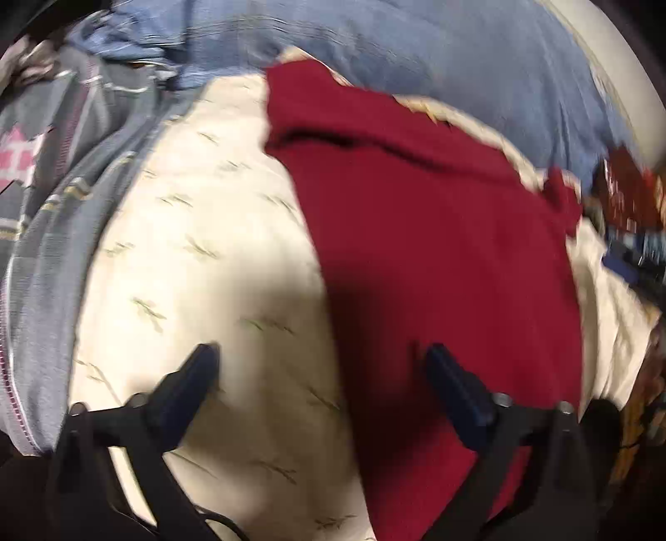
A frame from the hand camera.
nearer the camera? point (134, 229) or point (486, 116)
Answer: point (134, 229)
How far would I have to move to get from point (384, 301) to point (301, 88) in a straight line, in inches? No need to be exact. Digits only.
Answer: 7
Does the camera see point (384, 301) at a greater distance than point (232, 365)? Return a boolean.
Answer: True
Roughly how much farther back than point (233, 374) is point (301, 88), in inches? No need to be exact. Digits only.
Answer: 3
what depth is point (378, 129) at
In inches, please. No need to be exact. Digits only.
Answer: 7
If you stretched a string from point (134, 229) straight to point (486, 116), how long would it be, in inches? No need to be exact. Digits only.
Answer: 20
